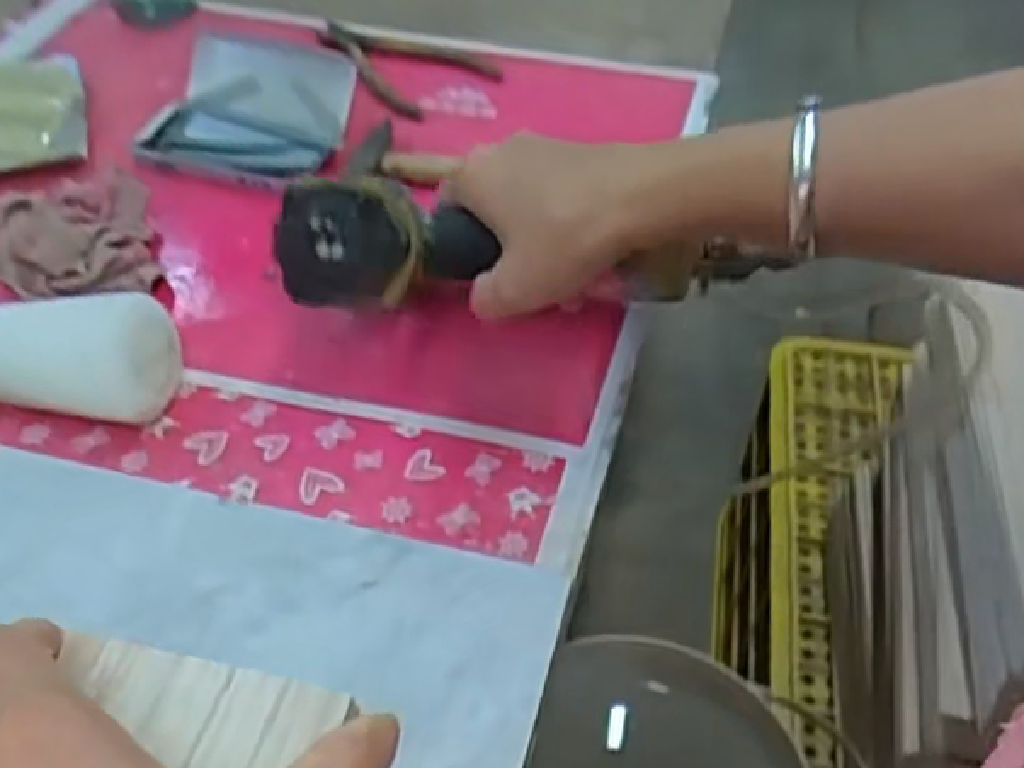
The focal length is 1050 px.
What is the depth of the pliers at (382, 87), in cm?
81.5
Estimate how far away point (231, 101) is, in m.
0.70
